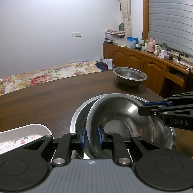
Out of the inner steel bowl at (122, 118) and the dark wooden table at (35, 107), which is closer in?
The inner steel bowl, I think.
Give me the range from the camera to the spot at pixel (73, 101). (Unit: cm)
The camera is 30.3 centimetres from the spot at pixel (73, 101).
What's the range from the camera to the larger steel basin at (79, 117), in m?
Roughly 0.178 metres.
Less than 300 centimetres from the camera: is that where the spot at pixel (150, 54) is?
yes
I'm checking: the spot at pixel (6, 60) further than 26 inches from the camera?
yes
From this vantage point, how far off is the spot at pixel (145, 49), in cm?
159.9 centimetres or so.
